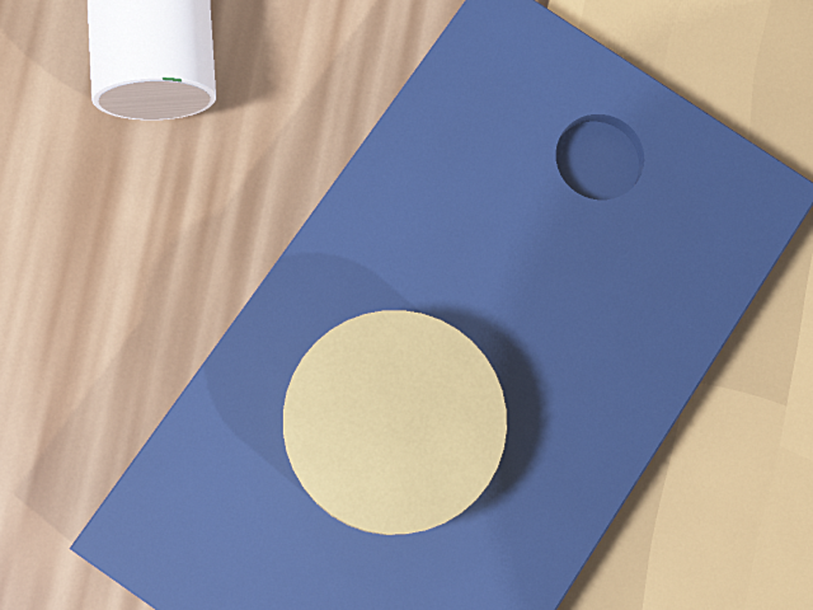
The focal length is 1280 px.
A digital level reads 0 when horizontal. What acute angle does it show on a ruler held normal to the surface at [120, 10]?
69 deg
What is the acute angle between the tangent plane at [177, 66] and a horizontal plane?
29 deg
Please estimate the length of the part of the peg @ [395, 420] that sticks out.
13 mm
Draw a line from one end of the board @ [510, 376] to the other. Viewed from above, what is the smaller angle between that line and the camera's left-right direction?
56 deg
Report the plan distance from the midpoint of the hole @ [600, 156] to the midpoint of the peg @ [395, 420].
74 mm
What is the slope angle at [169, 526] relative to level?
0 deg
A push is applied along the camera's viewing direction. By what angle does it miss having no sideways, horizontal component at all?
11 deg
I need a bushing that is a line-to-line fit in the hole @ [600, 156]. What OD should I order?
19 mm
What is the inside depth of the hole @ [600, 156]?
5 mm
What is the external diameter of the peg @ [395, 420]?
44 mm
